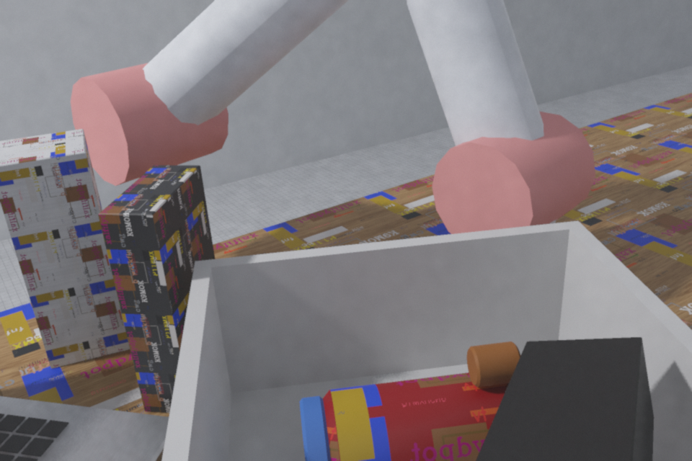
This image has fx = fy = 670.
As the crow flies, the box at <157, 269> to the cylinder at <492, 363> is 237 mm.
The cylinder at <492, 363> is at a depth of 407 mm.
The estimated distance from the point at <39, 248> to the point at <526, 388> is 403 mm.
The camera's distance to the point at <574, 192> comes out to 616 mm.
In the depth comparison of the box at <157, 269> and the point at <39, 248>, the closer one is the box at <157, 269>.
